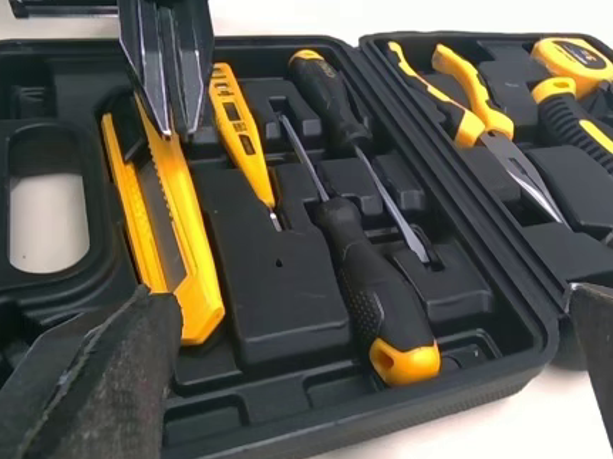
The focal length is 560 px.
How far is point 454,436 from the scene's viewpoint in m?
0.183

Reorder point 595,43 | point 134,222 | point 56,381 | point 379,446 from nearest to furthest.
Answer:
point 56,381 < point 379,446 < point 134,222 < point 595,43

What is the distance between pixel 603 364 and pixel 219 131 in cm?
20.8

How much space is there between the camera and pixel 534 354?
188 mm

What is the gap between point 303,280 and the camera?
0.205 meters

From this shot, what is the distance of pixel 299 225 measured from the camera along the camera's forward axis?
0.225m

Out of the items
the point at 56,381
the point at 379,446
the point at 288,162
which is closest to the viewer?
the point at 56,381

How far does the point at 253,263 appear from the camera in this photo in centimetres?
20.7

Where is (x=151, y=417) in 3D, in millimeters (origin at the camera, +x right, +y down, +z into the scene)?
(-23, 28, 82)

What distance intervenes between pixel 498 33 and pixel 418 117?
13.3 cm

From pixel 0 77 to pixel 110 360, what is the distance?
24.1 cm

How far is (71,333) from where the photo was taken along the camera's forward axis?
0.075 m

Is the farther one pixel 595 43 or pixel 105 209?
pixel 595 43

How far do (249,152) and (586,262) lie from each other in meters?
0.154

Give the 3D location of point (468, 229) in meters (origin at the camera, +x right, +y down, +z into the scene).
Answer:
(0.068, 0.000, 0.231)

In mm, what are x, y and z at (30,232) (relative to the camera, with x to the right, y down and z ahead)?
(-109, 1, 225)

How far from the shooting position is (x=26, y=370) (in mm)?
67

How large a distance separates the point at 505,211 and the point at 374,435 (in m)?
0.114

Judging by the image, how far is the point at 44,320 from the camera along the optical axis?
181mm

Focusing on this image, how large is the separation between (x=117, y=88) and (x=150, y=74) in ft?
0.194

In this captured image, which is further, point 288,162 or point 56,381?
point 288,162

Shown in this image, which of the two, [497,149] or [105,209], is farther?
[497,149]

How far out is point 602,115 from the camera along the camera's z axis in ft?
1.075
